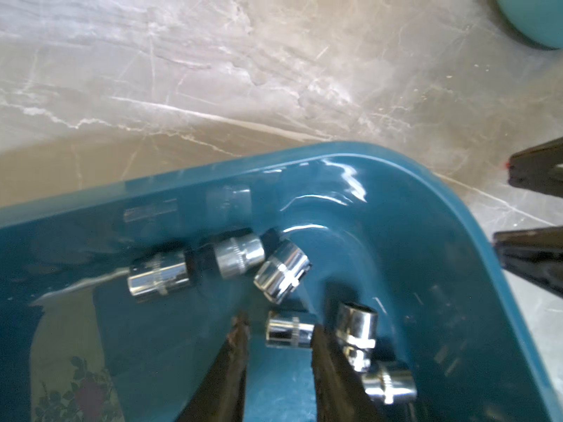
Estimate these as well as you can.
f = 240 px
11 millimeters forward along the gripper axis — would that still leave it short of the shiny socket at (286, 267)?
yes
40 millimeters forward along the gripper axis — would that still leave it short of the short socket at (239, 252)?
no
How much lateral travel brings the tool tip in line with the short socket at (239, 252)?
Approximately 18 millimeters to the left.
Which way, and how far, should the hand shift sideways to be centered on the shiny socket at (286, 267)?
Probably 5 millimeters to the right.
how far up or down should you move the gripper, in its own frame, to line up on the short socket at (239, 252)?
Move 17 millimeters up.
